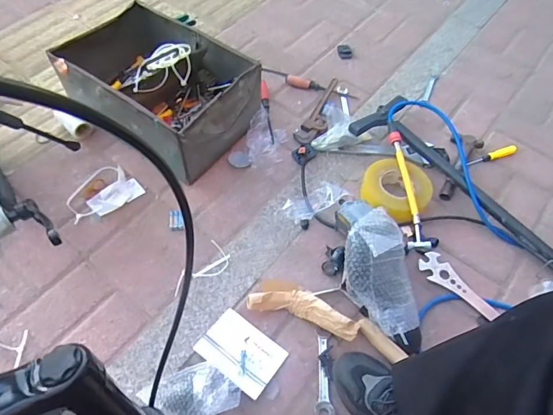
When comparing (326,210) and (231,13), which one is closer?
(326,210)

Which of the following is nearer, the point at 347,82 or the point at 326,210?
the point at 326,210

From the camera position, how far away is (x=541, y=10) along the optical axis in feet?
4.199

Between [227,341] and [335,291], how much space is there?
0.764 feet

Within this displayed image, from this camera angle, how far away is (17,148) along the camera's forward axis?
99.2 centimetres

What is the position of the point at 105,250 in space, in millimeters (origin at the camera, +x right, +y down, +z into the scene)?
(-355, 89, 863)

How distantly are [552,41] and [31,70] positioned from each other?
1517 millimetres

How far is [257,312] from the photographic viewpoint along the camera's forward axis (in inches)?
31.42

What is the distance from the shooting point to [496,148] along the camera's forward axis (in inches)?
39.75

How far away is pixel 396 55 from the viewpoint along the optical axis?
118.6cm

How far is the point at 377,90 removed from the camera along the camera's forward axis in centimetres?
114.6

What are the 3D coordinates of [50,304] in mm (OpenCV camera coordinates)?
(-431, 185, 796)

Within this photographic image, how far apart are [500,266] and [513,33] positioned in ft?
2.587

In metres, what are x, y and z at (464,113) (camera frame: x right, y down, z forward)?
(0.478, -0.238, 1.063)

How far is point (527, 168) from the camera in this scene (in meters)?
0.995

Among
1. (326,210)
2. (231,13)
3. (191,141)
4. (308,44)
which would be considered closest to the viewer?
(191,141)

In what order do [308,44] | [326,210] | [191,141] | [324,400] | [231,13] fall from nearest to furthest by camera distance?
[324,400] → [191,141] → [326,210] → [308,44] → [231,13]

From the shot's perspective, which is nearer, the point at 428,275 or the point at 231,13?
the point at 428,275

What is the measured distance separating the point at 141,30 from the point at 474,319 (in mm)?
962

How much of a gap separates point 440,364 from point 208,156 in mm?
599

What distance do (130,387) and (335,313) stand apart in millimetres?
381

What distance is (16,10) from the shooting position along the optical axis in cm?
127.9

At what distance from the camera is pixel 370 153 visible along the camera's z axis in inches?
40.91
